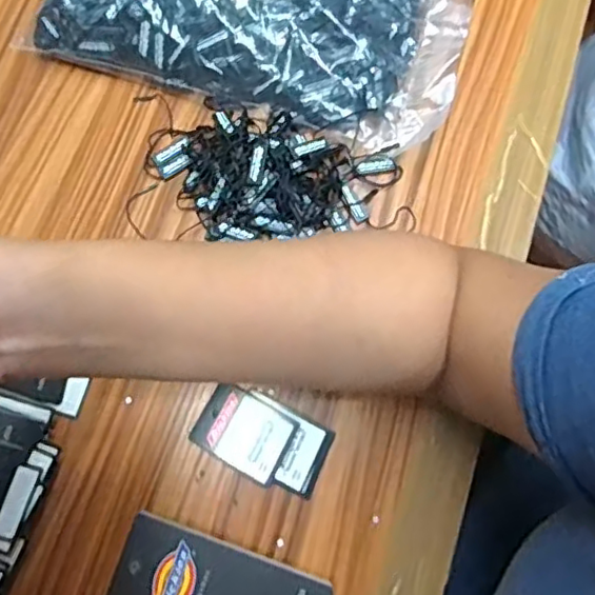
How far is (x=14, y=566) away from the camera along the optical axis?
1.229 feet

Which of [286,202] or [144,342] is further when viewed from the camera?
[286,202]

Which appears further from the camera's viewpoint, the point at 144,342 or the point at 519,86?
the point at 519,86

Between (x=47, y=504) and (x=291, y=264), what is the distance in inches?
8.50

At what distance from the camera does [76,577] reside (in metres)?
0.38

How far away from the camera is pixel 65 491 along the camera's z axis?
389 millimetres

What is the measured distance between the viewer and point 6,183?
0.42 metres

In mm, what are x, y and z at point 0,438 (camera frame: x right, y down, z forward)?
(-160, 73, 366)

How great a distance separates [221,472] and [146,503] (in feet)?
0.15

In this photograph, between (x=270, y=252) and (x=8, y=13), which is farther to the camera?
(x=8, y=13)

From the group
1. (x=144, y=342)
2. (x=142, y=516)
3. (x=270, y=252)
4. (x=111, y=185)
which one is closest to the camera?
(x=144, y=342)

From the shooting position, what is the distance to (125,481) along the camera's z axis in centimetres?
39.3

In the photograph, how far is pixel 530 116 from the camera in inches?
16.68

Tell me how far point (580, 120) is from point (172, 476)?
818 mm

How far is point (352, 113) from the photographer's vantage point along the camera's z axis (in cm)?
40.8

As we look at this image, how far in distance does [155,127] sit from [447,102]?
0.19m

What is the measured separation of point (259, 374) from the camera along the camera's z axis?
288 millimetres

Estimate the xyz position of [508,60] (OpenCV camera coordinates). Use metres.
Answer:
(0.145, -0.163, 0.429)

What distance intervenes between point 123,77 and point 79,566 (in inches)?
11.56

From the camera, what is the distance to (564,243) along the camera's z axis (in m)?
1.06

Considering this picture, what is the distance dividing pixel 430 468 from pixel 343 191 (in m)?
0.17

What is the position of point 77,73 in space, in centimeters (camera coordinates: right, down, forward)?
(-15.4, -15.6, 42.7)

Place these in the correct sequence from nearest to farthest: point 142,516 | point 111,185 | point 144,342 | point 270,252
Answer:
point 144,342 < point 270,252 < point 142,516 < point 111,185
